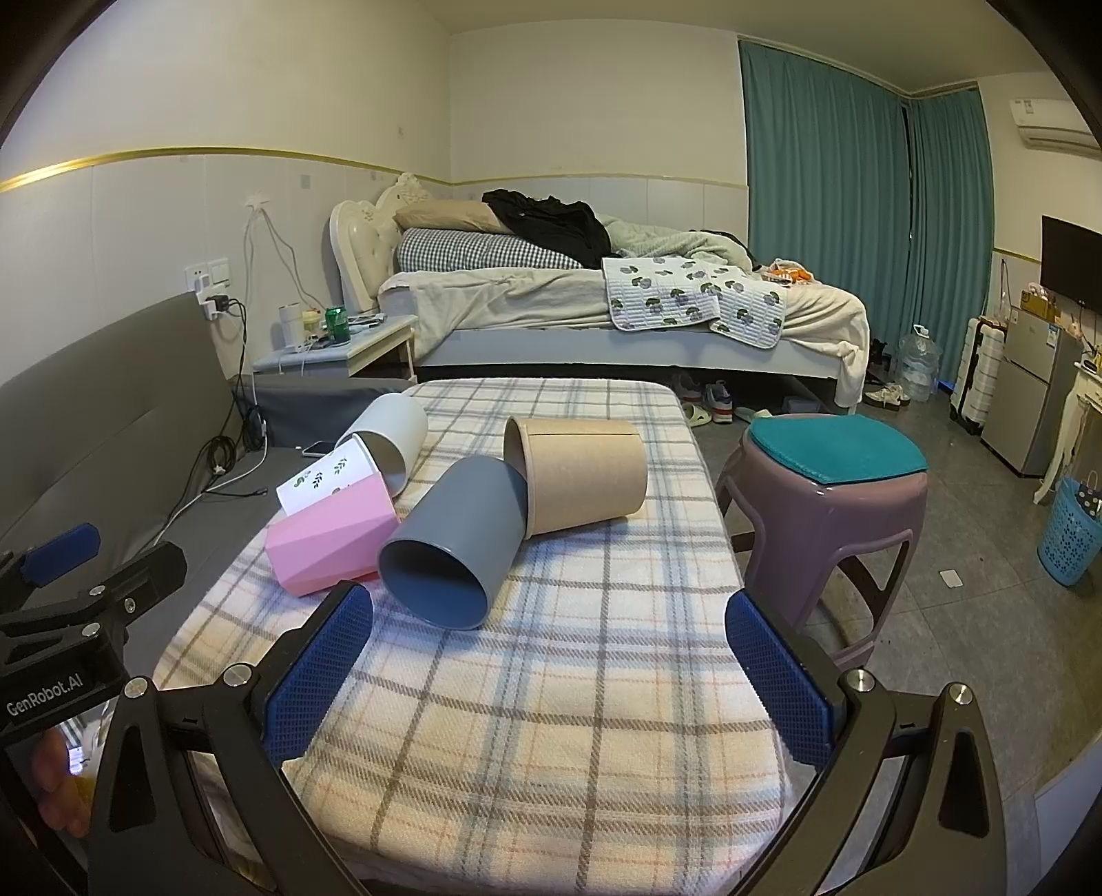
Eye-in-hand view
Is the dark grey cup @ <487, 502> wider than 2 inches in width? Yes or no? yes
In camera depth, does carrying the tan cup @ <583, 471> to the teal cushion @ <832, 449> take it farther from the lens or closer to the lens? farther
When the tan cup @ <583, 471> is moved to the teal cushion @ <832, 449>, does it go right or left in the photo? right
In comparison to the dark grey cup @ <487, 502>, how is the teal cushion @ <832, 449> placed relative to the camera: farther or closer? farther
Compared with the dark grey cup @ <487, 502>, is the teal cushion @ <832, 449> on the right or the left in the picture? right
